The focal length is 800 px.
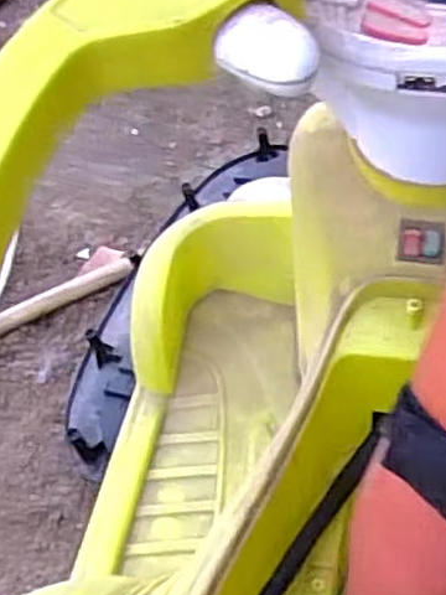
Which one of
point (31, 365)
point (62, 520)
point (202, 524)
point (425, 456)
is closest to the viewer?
point (425, 456)

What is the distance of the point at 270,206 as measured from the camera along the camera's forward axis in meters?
0.60

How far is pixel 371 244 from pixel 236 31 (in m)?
0.15

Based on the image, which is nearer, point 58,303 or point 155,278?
point 155,278

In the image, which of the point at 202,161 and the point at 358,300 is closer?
the point at 358,300

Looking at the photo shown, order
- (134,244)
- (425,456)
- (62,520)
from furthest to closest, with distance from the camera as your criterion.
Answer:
1. (134,244)
2. (62,520)
3. (425,456)

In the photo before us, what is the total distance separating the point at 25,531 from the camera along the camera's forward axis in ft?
2.26

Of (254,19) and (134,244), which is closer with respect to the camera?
(254,19)

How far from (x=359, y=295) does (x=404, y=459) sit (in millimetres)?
193

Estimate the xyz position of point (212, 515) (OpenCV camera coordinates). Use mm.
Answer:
(-7, 160, 594)

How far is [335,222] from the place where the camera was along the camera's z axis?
44.4 cm

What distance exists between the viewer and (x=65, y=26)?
0.34m

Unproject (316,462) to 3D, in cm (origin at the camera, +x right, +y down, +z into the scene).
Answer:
(5.4, 9.6, 46.2)

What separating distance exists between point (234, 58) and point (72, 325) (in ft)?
1.77

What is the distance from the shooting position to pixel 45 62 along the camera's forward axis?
0.34m

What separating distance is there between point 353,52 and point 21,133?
0.15 metres

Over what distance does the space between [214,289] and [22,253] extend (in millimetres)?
330

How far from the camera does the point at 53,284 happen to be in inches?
34.38

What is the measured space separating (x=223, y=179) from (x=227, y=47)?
1.723 feet

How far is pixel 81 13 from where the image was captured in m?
0.34

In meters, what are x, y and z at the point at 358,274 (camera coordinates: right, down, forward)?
(0.077, -0.013, 0.450)

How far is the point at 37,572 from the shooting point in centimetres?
66.6

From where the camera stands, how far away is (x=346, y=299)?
1.489 ft
